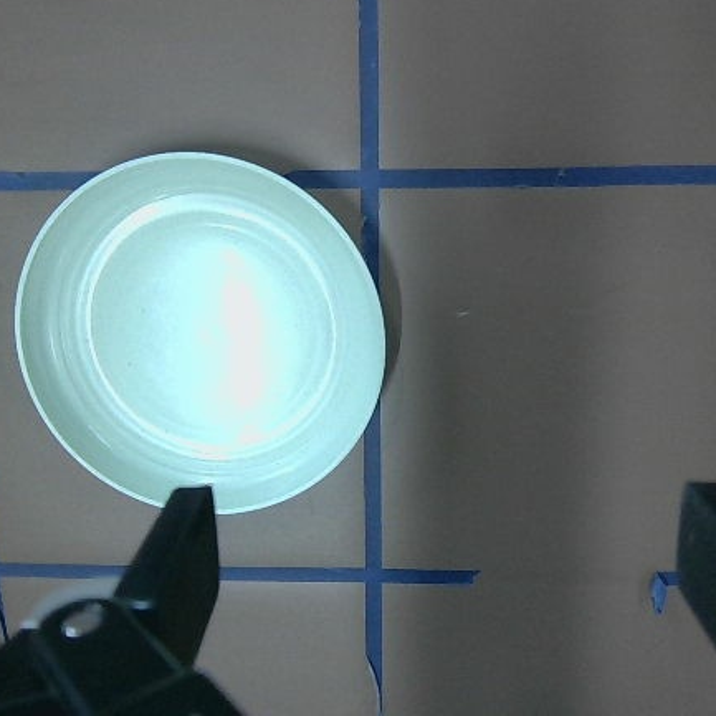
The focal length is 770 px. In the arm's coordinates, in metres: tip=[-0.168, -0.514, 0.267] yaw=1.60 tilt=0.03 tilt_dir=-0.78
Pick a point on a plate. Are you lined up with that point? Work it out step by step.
Plate: pixel (199, 323)
Spot straight below the gripper: (433, 277)
Offset right in the image: about -0.129 m
Offset up in the image: about -0.023 m
Image right, in the arm's axes = (cos(yaw), sin(yaw)) = (cos(1.60), sin(1.60)) = (-0.029, 1.000)
Image up, in the arm's axes = (-sin(yaw), cos(yaw)) = (-1.000, -0.029)
Move = offset right * image right + offset up * image up = -0.129 * (-0.029, 1.000) + (-0.023) * (-1.000, -0.029) = (0.027, -0.128) m
Target = tip + move = (-0.168, -0.514) + (0.027, -0.128) = (-0.141, -0.642) m
Distance to move = sqrt(0.027^2 + (-0.128)^2) = 0.131 m
Lined up (within 0.02 m)? 0.131 >= 0.02, so no
